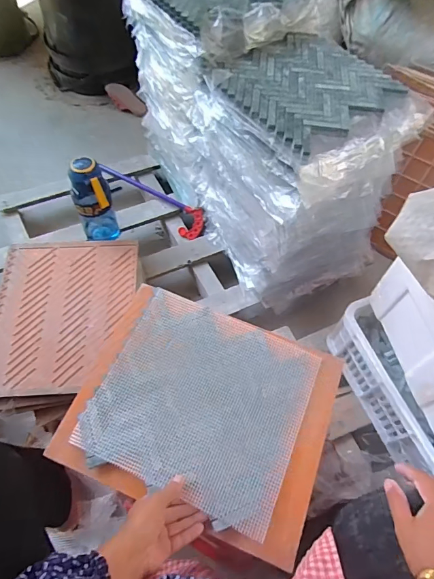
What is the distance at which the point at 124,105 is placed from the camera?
3.896 ft

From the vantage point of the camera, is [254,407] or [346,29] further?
[346,29]

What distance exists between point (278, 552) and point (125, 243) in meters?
0.635

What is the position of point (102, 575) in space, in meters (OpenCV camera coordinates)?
(-0.106, 0.263, 0.358)

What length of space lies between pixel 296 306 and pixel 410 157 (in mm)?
437

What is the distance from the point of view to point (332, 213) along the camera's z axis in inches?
29.54

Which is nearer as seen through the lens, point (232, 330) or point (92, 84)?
point (232, 330)

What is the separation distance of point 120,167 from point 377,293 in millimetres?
714

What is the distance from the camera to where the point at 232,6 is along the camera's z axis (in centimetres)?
66.1

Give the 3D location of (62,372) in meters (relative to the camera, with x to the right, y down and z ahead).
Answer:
(-0.277, 0.150, 0.698)

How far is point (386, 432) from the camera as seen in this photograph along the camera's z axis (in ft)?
2.451

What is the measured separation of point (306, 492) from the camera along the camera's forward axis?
1.698 feet

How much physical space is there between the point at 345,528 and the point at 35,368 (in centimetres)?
54.8

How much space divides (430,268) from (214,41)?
509 mm

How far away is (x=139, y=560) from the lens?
15.67 inches

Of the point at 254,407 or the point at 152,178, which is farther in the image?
the point at 152,178

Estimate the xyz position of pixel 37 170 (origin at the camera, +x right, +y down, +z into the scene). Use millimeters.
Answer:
(-508, -337, 1101)

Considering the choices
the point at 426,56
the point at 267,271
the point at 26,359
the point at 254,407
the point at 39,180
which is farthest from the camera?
the point at 39,180

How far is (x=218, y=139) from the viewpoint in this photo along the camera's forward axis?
2.284 feet

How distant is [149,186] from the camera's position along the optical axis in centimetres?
101.1

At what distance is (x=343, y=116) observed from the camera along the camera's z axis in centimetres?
63.0

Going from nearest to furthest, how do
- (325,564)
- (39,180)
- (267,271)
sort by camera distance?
(325,564)
(267,271)
(39,180)

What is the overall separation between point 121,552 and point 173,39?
76.2 centimetres
